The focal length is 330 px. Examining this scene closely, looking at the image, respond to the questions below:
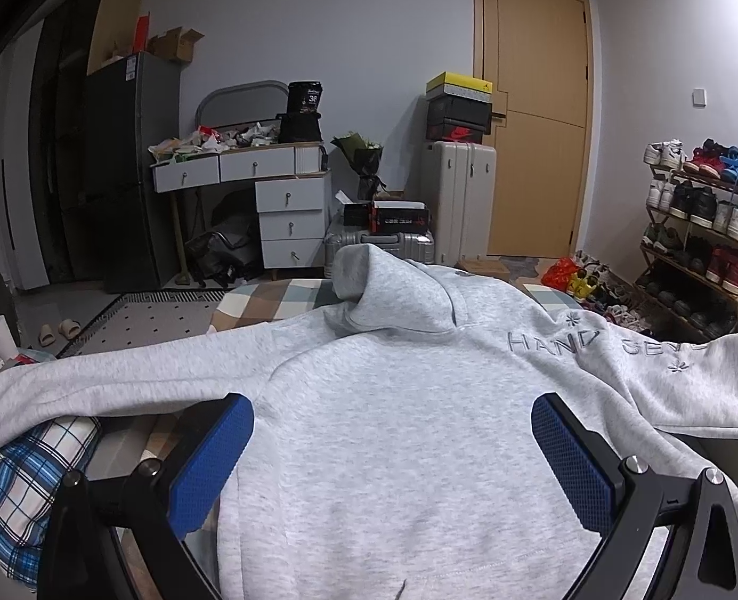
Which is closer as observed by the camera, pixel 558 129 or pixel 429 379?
pixel 429 379

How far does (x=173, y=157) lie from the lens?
1.13 meters

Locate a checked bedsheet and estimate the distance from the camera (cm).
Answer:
(269,302), 48.3 cm

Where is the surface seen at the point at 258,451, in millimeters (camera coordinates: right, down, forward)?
(-80, 106, 207)

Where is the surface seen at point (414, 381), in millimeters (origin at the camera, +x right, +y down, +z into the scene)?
(45, 82, 323)

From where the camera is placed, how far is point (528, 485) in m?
0.20

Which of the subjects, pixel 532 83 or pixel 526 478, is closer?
pixel 526 478

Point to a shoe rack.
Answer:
(706,228)

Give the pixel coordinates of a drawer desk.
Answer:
[264, 191]

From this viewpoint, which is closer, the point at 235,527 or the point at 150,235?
the point at 235,527

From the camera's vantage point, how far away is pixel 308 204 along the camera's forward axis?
4.136ft

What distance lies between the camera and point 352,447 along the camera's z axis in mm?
247

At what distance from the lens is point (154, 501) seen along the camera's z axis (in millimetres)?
52

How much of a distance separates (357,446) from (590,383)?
9.87 inches

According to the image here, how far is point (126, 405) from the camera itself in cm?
18.6

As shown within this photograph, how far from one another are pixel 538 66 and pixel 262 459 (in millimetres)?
2367

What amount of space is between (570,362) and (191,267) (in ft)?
5.31

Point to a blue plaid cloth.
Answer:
(24, 478)

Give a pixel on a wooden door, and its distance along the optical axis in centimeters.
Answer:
(536, 116), 164.5 centimeters

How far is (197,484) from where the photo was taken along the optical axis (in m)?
0.07

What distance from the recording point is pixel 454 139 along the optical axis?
1230 mm

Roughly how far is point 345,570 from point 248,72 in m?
1.92

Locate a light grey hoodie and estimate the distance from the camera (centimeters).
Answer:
(392, 420), 27.5 centimeters
